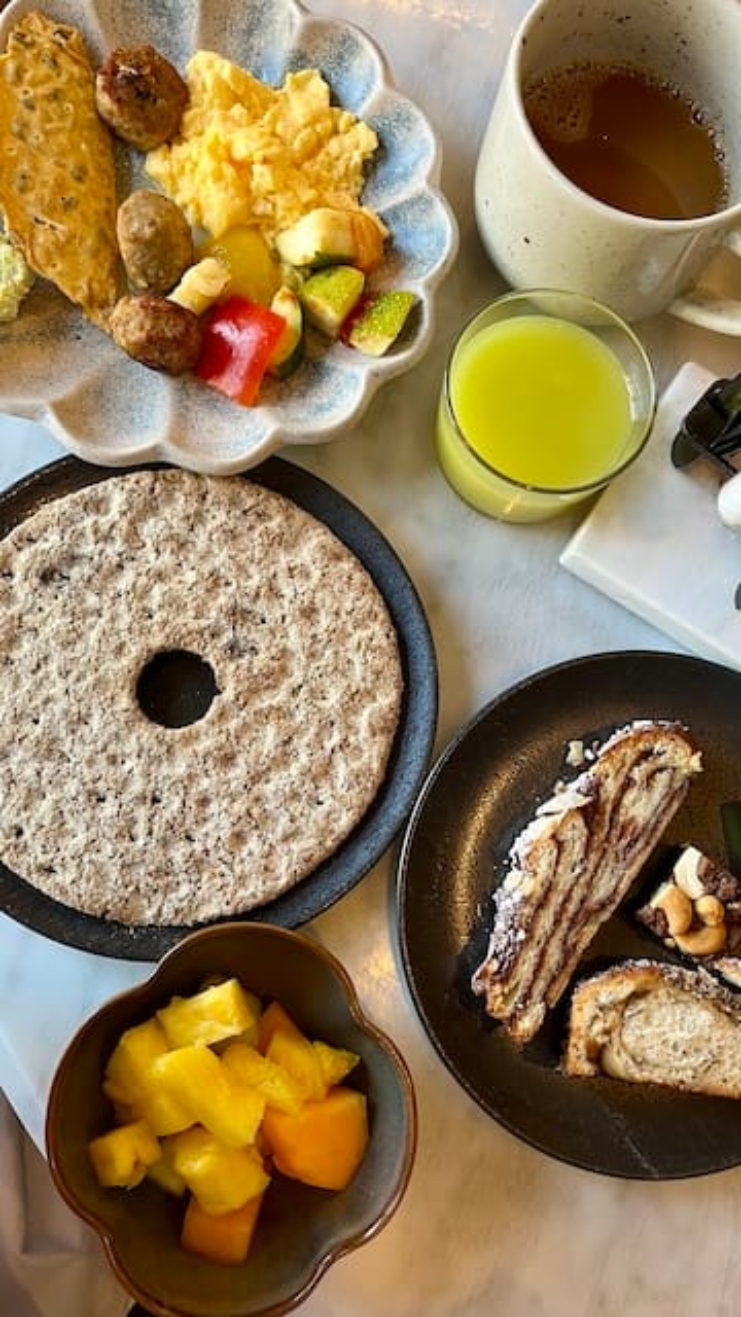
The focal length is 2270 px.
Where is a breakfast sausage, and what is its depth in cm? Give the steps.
Location: (140, 95)
Edge pixels: (120, 46), (159, 145)
Size in pixels = √((159 - 120)² + (145 - 46)²) = 106 px
Actual size ≈ 3.8 cm
Depth = focal length × actual size / size in pixels = 2270 × 3.8 / 106 = 81.4 cm
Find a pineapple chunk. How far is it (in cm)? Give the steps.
Location: (210, 1093)
Edge pixels: (165, 1054), (256, 1132)
Size in pixels = √((256 - 165)² + (1132 - 1054)²) = 120 px
Actual size ≈ 4.0 cm
Depth = focal length × actual size / size in pixels = 2270 × 4.0 / 120 = 75.7 cm
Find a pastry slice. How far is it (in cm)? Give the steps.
Location: (579, 869)
Edge pixels: (488, 1013), (665, 725)
Size in pixels = √((665 - 488)² + (1013 - 725)²) = 338 px
Actual size ≈ 12.1 cm
Depth = focal length × actual size / size in pixels = 2270 × 12.1 / 338 = 81.3 cm
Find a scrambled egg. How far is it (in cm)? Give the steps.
Location: (260, 149)
Edge pixels: (151, 151), (373, 151)
Size in pixels = 373 - 151 = 222 px
Actual size ≈ 8.0 cm
Depth = focal length × actual size / size in pixels = 2270 × 8.0 / 222 = 81.8 cm
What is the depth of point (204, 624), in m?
0.815
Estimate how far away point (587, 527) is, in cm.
83.6
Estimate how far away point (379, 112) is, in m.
0.830
